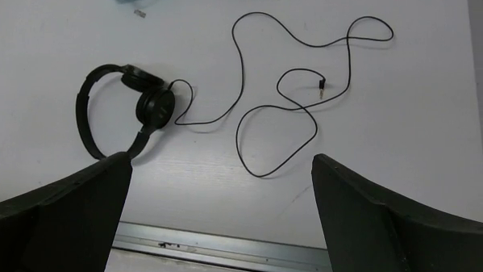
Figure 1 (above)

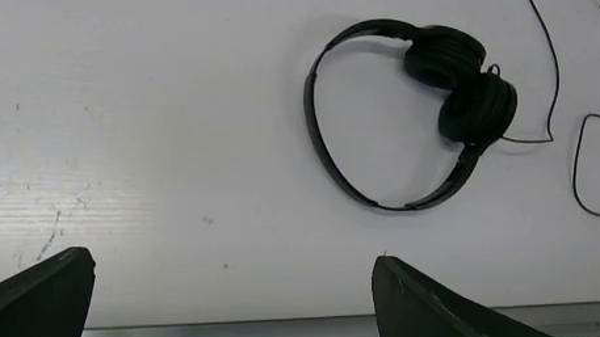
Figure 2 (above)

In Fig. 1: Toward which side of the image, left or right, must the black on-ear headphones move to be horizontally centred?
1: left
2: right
2
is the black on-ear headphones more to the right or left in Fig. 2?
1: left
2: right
2
